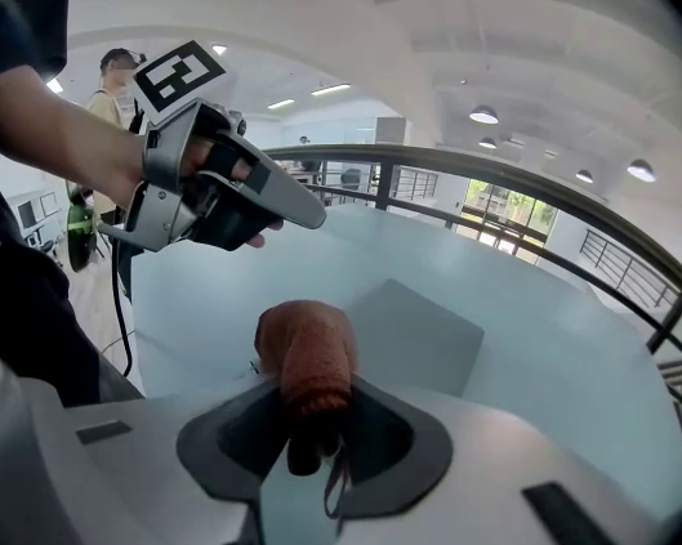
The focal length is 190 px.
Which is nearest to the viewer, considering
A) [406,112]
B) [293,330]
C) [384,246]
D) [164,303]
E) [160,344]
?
[293,330]

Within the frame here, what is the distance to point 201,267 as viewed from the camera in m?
0.273

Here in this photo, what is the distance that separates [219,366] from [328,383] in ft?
0.401

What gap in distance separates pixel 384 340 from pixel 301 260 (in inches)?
7.87

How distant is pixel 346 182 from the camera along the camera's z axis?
140.38 inches

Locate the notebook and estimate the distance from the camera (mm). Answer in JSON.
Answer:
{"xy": [418, 335], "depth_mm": 204}

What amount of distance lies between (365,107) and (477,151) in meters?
3.533

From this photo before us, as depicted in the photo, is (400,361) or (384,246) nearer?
(400,361)

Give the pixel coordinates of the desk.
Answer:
[547,348]

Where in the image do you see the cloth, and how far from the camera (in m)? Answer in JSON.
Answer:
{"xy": [306, 351], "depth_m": 0.090}

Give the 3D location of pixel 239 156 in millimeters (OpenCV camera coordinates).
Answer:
(-69, -82, 113)

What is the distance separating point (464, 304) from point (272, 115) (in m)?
7.110

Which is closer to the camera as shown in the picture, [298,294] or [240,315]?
[240,315]

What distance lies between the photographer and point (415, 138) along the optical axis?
14.154 ft

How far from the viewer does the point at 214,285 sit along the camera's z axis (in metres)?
0.239

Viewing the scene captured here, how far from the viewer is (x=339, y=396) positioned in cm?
7.9

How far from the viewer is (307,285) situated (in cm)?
26.9

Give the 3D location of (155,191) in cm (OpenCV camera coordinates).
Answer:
(-12.4, -5.7, 9.2)

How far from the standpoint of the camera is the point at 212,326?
177 millimetres

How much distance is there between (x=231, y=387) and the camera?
0.234 feet
